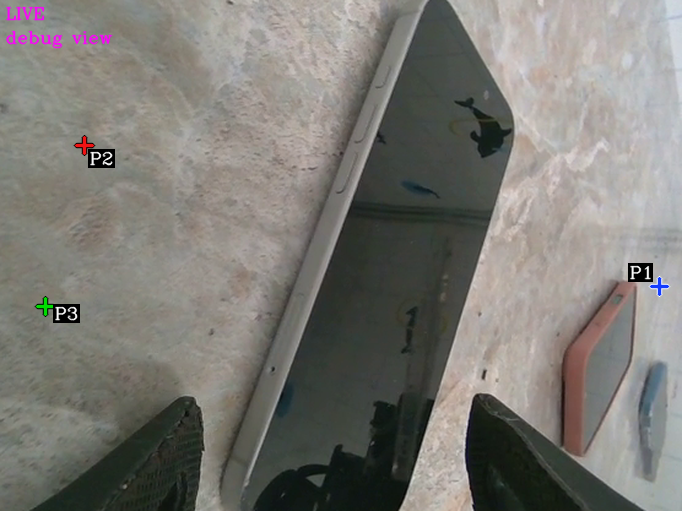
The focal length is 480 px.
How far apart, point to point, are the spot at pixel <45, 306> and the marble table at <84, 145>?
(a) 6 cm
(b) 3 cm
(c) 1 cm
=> b
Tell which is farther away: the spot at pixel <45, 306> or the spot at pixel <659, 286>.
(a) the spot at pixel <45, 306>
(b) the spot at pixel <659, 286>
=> b
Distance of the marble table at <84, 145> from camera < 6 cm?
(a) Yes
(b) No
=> b
